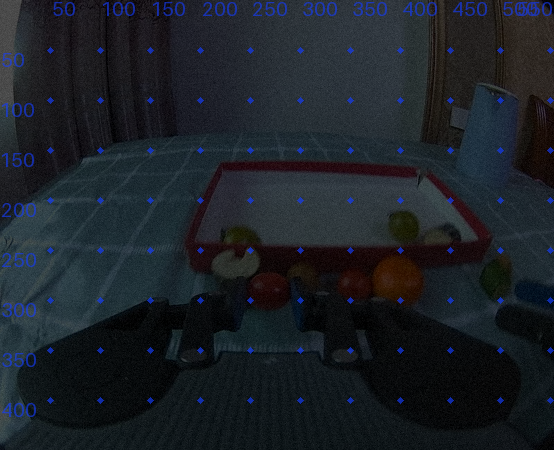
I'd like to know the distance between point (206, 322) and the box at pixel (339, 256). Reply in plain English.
The straight-line distance between point (206, 322) and the box at pixel (339, 256) is 14.3 centimetres.
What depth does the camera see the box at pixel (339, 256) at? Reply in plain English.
Measured from the camera, the box at pixel (339, 256) is 20.3 centimetres away.
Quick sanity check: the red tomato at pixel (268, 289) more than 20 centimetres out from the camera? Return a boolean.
False
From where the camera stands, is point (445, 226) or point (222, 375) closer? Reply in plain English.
Of the two, point (445, 226) and point (222, 375), the one nearest the camera is point (222, 375).
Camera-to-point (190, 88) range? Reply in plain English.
Looking through the camera, point (190, 88) is about 114.7 centimetres away.
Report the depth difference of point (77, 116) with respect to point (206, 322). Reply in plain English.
Seen from the camera, point (77, 116) lies further off than point (206, 322) by about 57.3 centimetres.
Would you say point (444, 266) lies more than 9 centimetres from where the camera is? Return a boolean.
True
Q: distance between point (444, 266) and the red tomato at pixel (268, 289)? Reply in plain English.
From point (444, 266) to the red tomato at pixel (268, 289) it is 19.7 centimetres.
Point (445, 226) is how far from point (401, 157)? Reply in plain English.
The distance of point (401, 157) from point (445, 226) is about 35.0 centimetres.
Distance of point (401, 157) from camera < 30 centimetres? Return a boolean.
False
